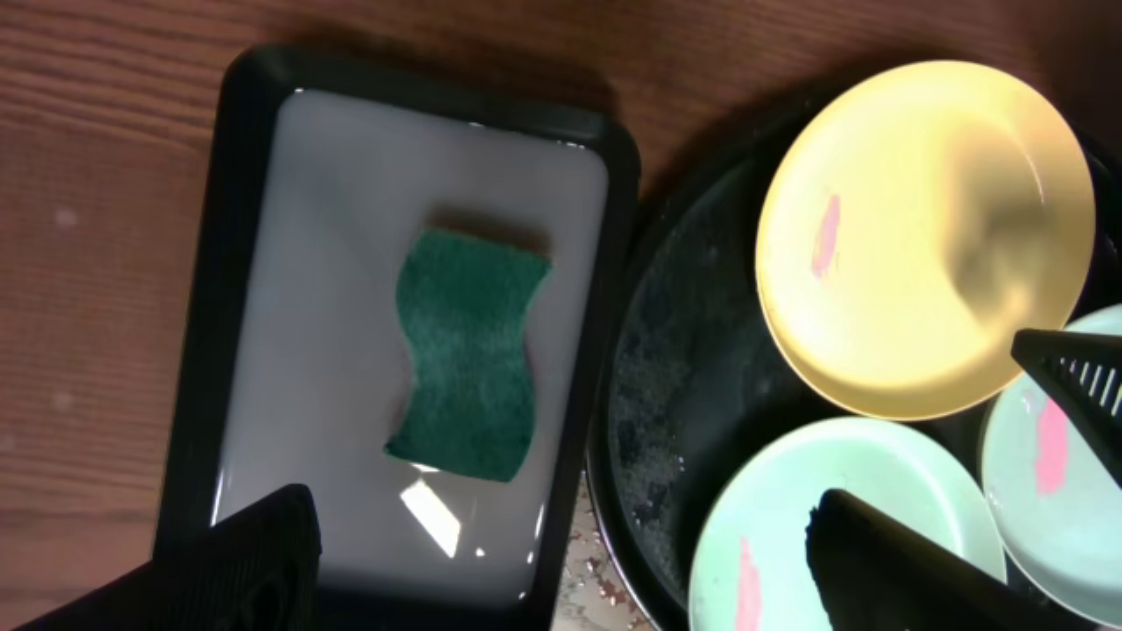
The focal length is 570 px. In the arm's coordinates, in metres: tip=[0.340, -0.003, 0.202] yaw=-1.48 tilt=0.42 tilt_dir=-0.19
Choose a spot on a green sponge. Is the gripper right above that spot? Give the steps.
Green sponge: at (468, 279)
Going straight down, the gripper lands at: (516, 365)
Offset right in the image ≈ -0.022 m
Offset up in the image ≈ 0.042 m
Image right, in the arm's axes = (cos(yaw), sin(yaw)) = (cos(-1.48), sin(-1.48)) = (0.091, -0.996)
Image up, in the arm's axes = (-sin(yaw), cos(yaw)) = (0.996, 0.091)
Move = offset right × image right + offset up × image up = -0.022 × (0.091, -0.996) + 0.042 × (0.996, 0.091) = (0.040, 0.026) m
New position = tip + move = (0.340, -0.003) + (0.040, 0.026) = (0.380, 0.023) m
Length of the move = √(0.040² + 0.026²) = 0.048 m
Lined up (within 0.02 m)? 0.048 ≥ 0.02, so no
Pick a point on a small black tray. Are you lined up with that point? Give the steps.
Small black tray: at (703, 393)
Going straight down, the gripper lands at: (516, 365)
Offset right in the image ≈ 0.105 m
Offset up in the image ≈ -0.020 m
Image right, in the arm's axes = (cos(yaw), sin(yaw)) = (cos(-1.48), sin(-1.48)) = (0.091, -0.996)
Image up, in the arm's axes = (-sin(yaw), cos(yaw)) = (0.996, 0.091)
Move = offset right × image right + offset up × image up = 0.105 × (0.091, -0.996) + (-0.020) × (0.996, 0.091) = (-0.010, -0.106) m
New position = tip + move = (0.340, -0.003) + (-0.010, -0.106) = (0.330, -0.109) m
Length of the move = √((-0.010)² + (-0.106)²) = 0.106 m
Lined up (within 0.02 m)? 0.106 ≥ 0.02, so no
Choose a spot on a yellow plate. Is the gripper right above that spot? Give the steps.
Yellow plate: at (924, 242)
Going straight down, the gripper lands at: (516, 365)
Offset right in the image ≈ 0.227 m
Offset up in the image ≈ 0.066 m
Image right, in the arm's axes = (cos(yaw), sin(yaw)) = (cos(-1.48), sin(-1.48)) = (0.091, -0.996)
Image up, in the arm's axes = (-sin(yaw), cos(yaw)) = (0.996, 0.091)
Move = offset right × image right + offset up × image up = 0.227 × (0.091, -0.996) + 0.066 × (0.996, 0.091) = (0.086, -0.220) m
New position = tip + move = (0.340, -0.003) + (0.086, -0.220) = (0.426, -0.223) m
Length of the move = √(0.086² + (-0.220)²) = 0.236 m
Lined up (within 0.02 m)? 0.236 ≥ 0.02, so no
